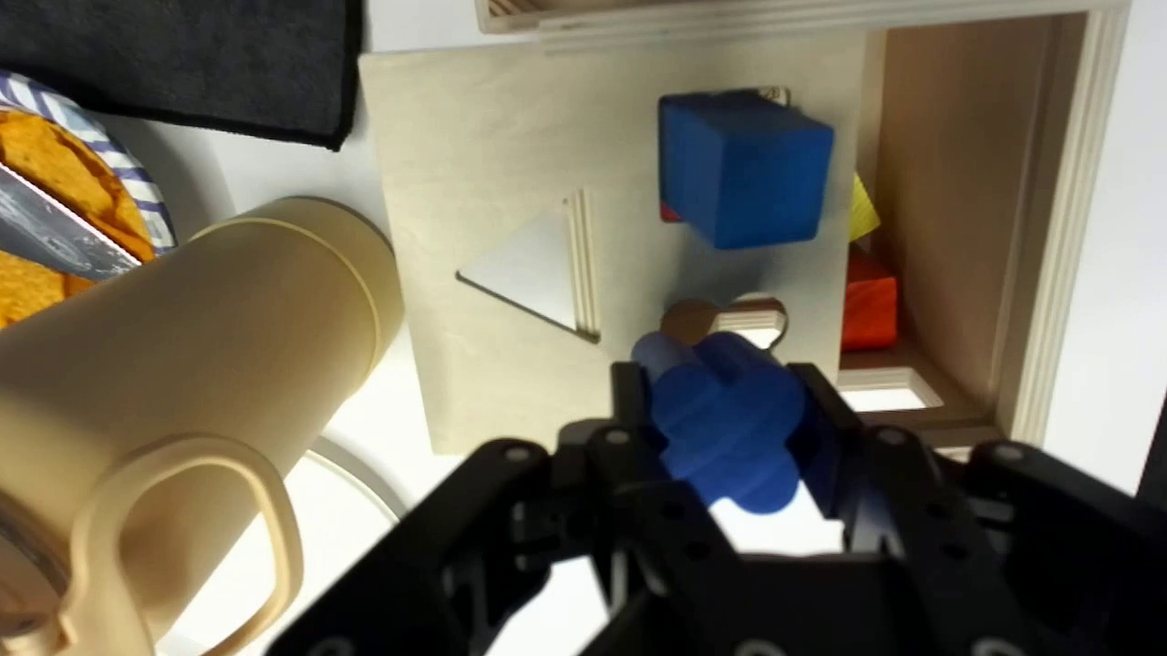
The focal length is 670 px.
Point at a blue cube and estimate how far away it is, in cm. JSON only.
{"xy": [743, 147], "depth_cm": 14.9}
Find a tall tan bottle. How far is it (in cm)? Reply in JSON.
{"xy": [180, 376], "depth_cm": 18.5}
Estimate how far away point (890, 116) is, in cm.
28.1
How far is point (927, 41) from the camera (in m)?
0.241
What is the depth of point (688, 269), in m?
0.192
